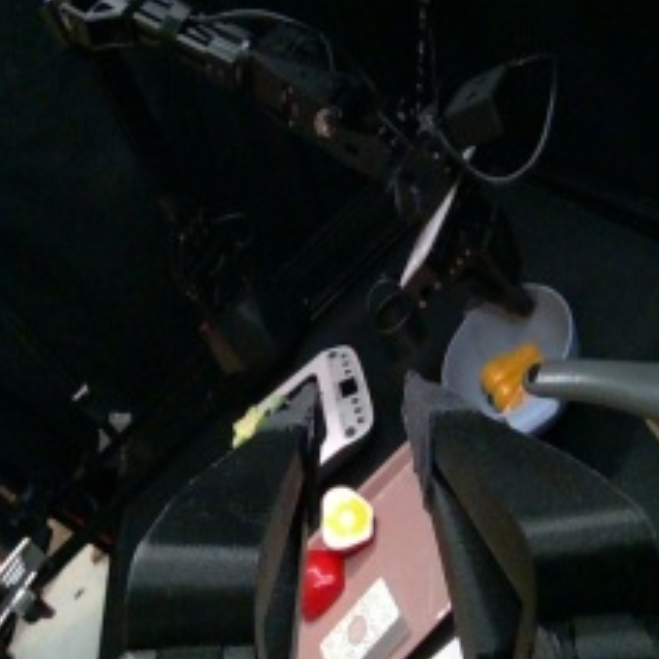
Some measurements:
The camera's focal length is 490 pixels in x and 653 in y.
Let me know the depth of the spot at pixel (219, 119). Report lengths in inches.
31.7 inches
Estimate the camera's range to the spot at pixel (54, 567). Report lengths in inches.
31.1 inches
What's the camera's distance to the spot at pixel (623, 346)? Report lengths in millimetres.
434 millimetres
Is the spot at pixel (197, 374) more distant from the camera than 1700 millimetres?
nope
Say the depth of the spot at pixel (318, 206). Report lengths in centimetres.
89.9 centimetres
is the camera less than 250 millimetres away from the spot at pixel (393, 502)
nope
